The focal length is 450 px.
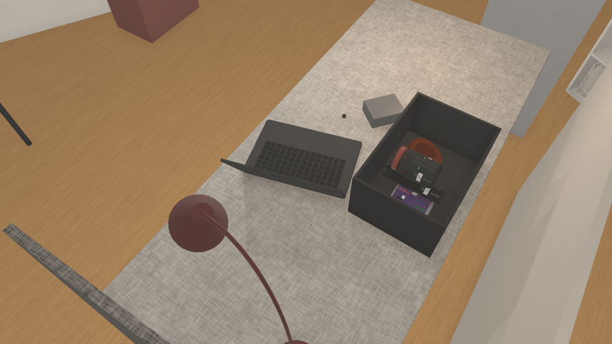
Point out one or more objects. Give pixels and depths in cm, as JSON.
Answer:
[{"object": "jar", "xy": [416, 167], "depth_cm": 117.7}, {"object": "box", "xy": [414, 185], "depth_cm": 123.6}, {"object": "laptop", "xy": [302, 158], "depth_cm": 140.5}]

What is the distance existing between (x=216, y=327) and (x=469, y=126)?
0.893 meters

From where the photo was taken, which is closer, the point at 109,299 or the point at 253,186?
the point at 109,299

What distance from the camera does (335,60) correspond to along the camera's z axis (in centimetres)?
168.4

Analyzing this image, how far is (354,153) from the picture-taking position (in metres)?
1.416

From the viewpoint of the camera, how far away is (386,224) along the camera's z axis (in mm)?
1237

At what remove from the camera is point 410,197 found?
1.246 meters

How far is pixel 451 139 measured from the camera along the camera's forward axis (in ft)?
4.584

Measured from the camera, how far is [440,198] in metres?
1.211

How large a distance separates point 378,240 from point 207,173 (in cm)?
137.9

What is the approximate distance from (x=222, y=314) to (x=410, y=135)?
80.0 cm

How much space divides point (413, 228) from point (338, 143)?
0.400 meters

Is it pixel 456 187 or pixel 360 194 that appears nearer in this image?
pixel 360 194

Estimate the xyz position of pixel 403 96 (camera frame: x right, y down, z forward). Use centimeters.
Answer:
(33.9, -26.3, 157.6)

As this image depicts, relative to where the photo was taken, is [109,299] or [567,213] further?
[567,213]

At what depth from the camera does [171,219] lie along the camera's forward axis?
852 millimetres

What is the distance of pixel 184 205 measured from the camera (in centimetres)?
83.3

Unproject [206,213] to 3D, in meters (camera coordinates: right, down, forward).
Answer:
(-0.173, 0.073, 0.785)
